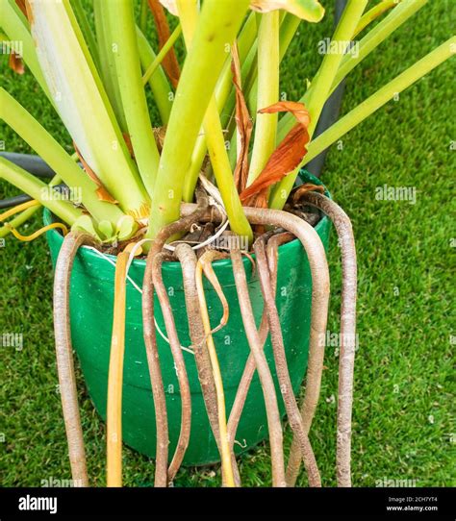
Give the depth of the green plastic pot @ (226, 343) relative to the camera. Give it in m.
1.028
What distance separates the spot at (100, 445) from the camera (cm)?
123.8
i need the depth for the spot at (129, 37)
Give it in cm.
96.0
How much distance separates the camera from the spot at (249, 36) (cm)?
105.9
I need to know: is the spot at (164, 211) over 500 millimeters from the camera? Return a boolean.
true
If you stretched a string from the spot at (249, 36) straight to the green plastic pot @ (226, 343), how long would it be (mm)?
356
